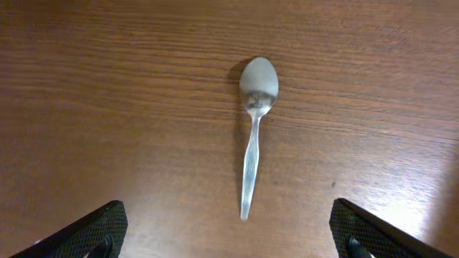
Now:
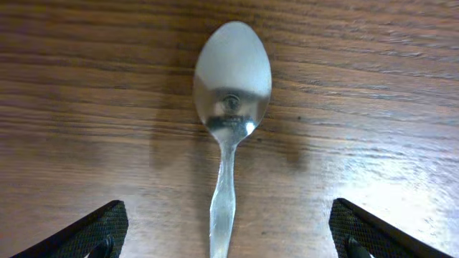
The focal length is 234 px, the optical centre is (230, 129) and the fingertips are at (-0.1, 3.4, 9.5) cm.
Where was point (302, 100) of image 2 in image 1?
[295, 97]
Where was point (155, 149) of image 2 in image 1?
[212, 125]
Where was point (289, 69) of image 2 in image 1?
[287, 80]
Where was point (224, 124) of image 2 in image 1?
[253, 107]
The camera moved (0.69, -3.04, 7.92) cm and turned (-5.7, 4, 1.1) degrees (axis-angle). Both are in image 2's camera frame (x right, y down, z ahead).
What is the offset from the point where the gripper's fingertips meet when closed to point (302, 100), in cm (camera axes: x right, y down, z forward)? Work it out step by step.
Same point in image 1: (295, 97)
Lens distortion: small
Without the rotation = (295, 97) rotated by (5.7, -4, -1.1) degrees = (278, 73)
Disparity in y = 73 − 100 = -27 px
Pixels from centre = 73 − 129 = -56 px
Depth = (focal length × move down − pixels from centre × move ahead) ÷ disparity = (234 × (-3.04) − (-56) × 7.92) ÷ (-27) = (-711.36 − (-443.52)) ÷ (-27) = -267.84 ÷ (-27) = 9.9 cm
Right of the camera = (x − centre x) × depth ÷ focal length = (302 − 230) × 9.9 ÷ 234 = 3.0 cm
Down from the camera = (y − centre y) × depth ÷ focal length = (100 − 129) × 9.9 ÷ 234 = -1.2 cm
Offset = (right, down, depth) − fingertips = (3.0, -1.2, 9.9) − (-0.1, 3.4, 9.5) = (3.1, -4.6, 0.4) cm
If I closed now, would that point be between the fingertips? no
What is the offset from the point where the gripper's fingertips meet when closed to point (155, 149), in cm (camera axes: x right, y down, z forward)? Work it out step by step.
Same point in image 1: (212, 125)
Lens distortion: small
Without the rotation = (212, 125) rotated by (5.7, -4, -1.1) degrees = (195, 102)
Disparity in y = 102 − 149 = -47 px
Pixels from centre = 102 − 129 = -27 px
Depth = (focal length × move down − pixels from centre × move ahead) ÷ disparity = (234 × (-3.04) − (-27) × 7.92) ÷ (-47) = (-711.36 − (-213.84)) ÷ (-47) = -497.52 ÷ (-47) = 10.6 cm
Right of the camera = (x − centre x) × depth ÷ focal length = (155 − 230) × 10.6 ÷ 234 = -3.4 cm
Down from the camera = (y − centre y) × depth ÷ focal length = (149 − 129) × 10.6 ÷ 234 = 0.9 cm
Offset = (right, down, depth) − fingertips = (-3.4, 0.9, 10.6) − (-0.1, 3.4, 9.5) = (-3.3, -2.5, 1.1) cm
If I closed now, would that point be between the fingertips? no
